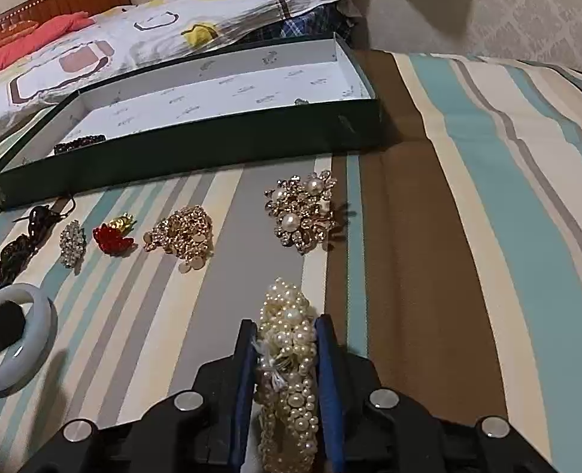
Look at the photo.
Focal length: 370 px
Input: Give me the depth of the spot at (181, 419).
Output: 6.7 cm
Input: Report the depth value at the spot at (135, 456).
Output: 5.6 cm
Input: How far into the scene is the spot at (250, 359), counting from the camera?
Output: 9.7 cm
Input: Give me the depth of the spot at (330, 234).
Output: 17.8 cm
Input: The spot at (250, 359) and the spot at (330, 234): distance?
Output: 9.4 cm
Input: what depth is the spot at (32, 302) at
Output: 16.7 cm
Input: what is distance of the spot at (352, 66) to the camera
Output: 29.3 cm
